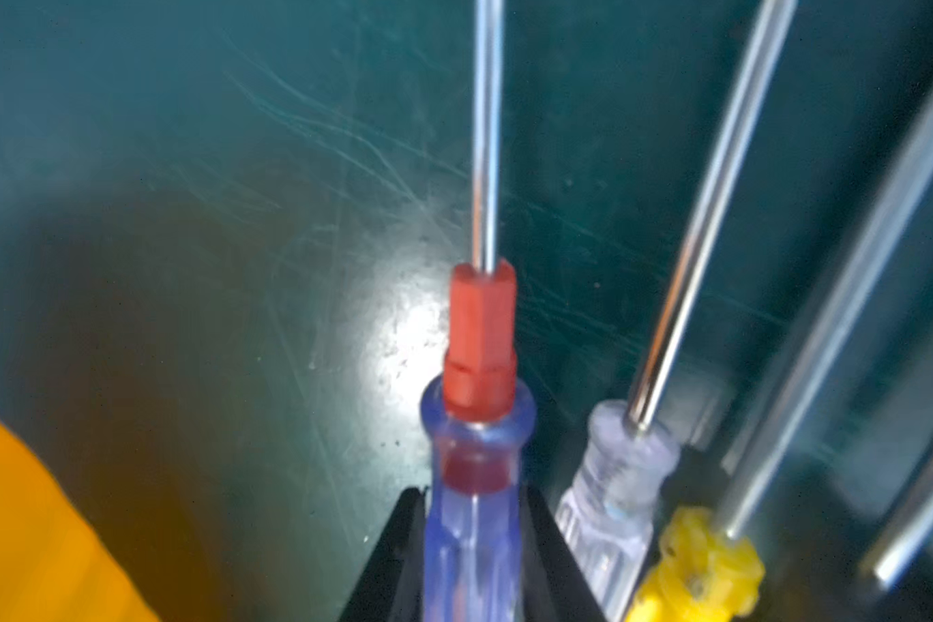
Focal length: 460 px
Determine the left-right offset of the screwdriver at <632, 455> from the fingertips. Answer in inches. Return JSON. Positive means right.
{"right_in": 1.2}
